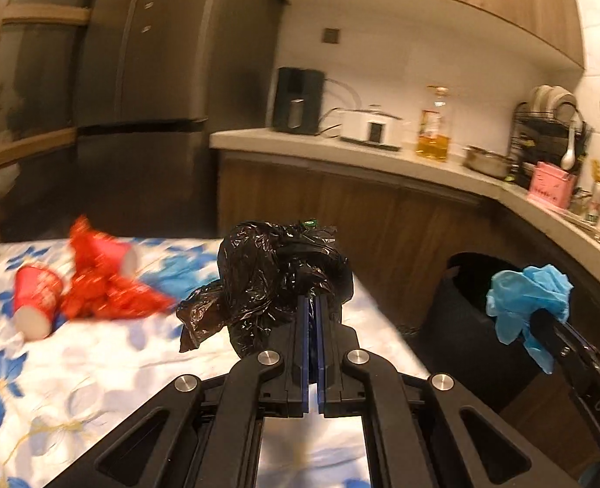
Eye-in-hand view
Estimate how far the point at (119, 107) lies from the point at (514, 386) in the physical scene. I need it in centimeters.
about 123.4 cm
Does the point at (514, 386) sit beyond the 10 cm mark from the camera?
yes
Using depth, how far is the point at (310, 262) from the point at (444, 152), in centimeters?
about 113.1 cm
